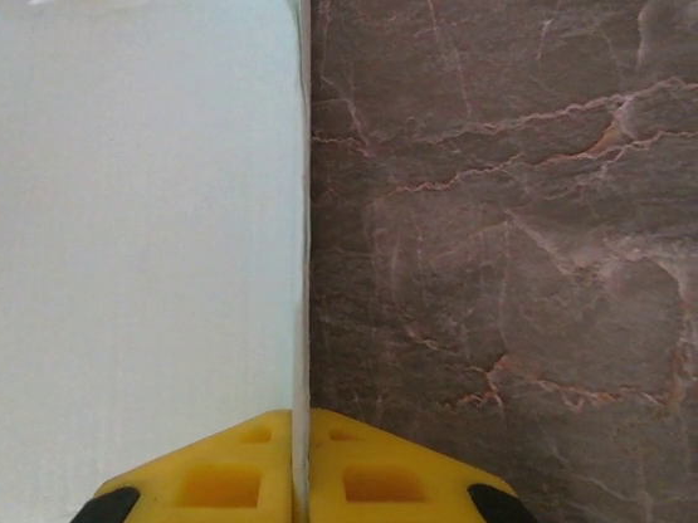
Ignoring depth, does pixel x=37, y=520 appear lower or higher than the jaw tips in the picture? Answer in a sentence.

In the picture, pixel x=37, y=520 appears lower than the jaw tips.

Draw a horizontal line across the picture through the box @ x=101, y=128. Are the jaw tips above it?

No.

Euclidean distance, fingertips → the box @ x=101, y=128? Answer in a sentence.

The gap from the gripper tips to the box is around 90mm.

